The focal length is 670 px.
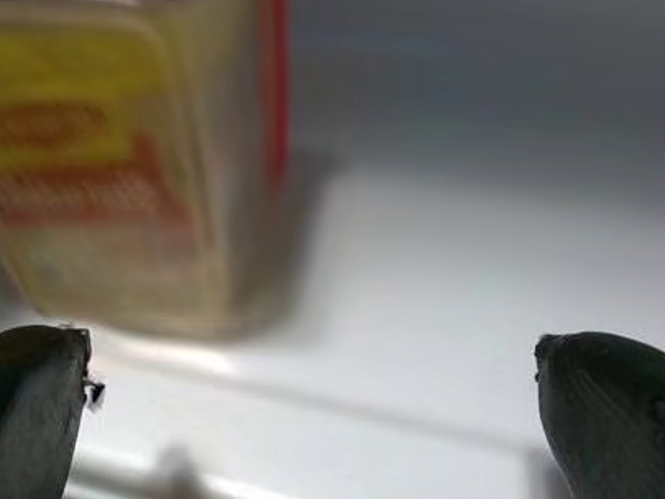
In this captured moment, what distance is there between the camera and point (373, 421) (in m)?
0.142

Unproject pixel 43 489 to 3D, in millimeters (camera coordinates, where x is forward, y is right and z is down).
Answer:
(78, -36, 30)

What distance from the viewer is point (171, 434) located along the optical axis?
137 millimetres

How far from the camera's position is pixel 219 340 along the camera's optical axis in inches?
6.15

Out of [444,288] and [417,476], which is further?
[444,288]

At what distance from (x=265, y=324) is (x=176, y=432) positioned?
1.42 inches

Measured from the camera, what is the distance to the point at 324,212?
0.641ft

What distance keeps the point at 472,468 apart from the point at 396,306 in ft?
0.156

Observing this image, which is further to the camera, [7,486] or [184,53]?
[184,53]

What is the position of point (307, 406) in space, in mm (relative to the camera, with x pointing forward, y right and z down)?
(144, -6, 35)

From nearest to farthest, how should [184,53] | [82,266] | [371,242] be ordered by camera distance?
[184,53], [82,266], [371,242]

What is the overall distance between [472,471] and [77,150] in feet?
0.330

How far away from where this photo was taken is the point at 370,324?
0.537ft

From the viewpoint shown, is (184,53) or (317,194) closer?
(184,53)

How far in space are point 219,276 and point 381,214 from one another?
6.3 centimetres

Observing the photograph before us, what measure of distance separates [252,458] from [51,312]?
0.065 meters

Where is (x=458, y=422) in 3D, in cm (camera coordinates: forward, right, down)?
(14.2, 2.7, 3.7)

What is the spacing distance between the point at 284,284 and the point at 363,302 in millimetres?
21

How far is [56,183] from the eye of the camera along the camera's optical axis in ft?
0.431

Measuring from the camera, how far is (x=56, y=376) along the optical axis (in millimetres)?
80

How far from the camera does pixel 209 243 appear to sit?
0.144 m

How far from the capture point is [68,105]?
12.0cm

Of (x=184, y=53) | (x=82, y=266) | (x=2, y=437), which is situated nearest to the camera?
(x=2, y=437)
